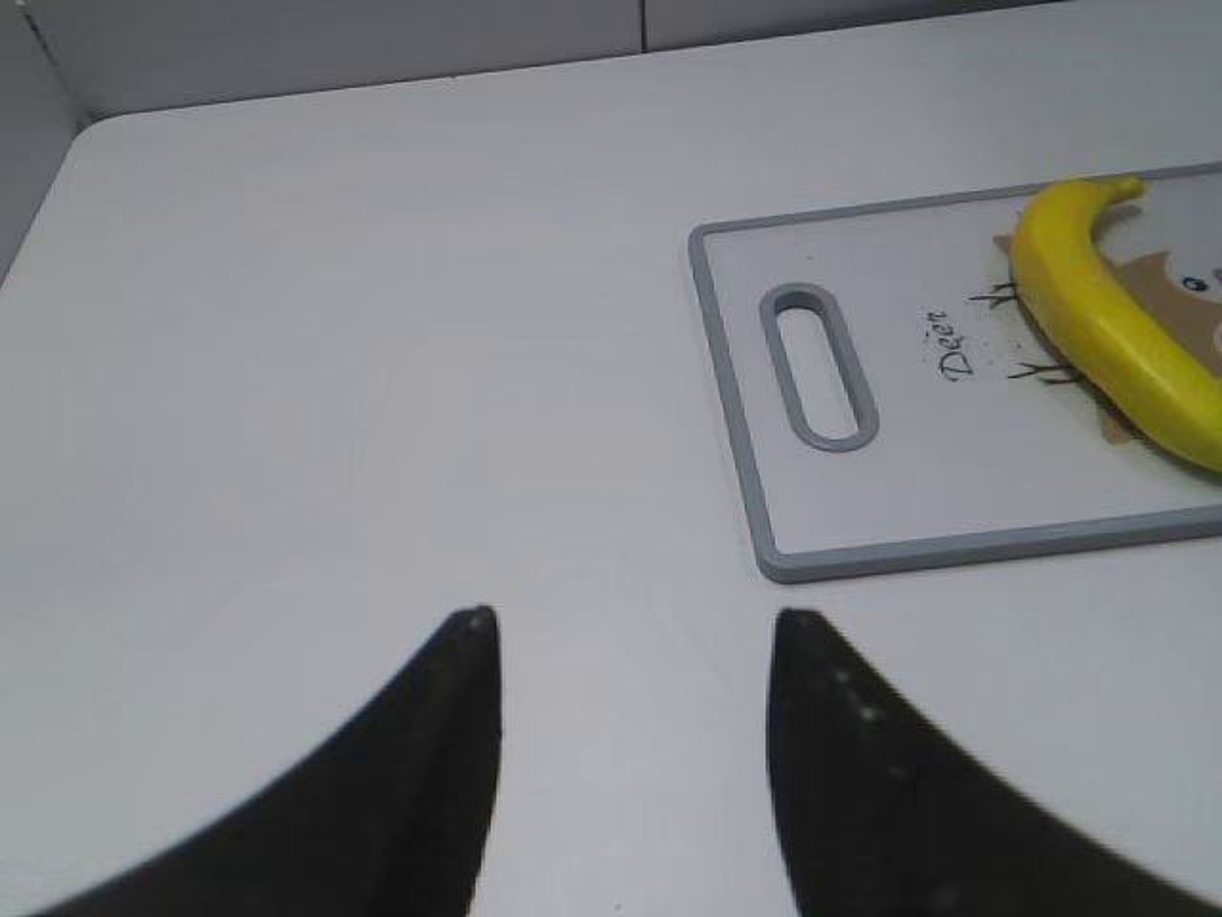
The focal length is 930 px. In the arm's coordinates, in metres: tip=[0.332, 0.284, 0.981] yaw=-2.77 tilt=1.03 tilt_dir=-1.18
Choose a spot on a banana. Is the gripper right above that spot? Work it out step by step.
Banana: at (1121, 348)
Going straight down, the gripper lands: below the picture
Error right in the picture ~ 0.208 m
Error up in the picture ~ 0.232 m
Picture right, in the arm's axes = (cos(yaw), sin(yaw)) = (cos(-2.77), sin(-2.77)) = (-0.932, -0.363)
Picture up, in the arm's axes = (-sin(yaw), cos(yaw)) = (0.363, -0.932)
Move = error right * picture right + error up * picture up = 0.208 * (-0.932, -0.363) + 0.232 * (0.363, -0.932) = (-0.110, -0.292) m
Target = tip + move = (0.332, 0.284) + (-0.110, -0.292) = (0.222, -0.008) m
Length of the move = sqrt((-0.110)**2 + (-0.292)**2) = 0.312 m
Lined up (within 0.02 m)? 0.312 >= 0.02, so no
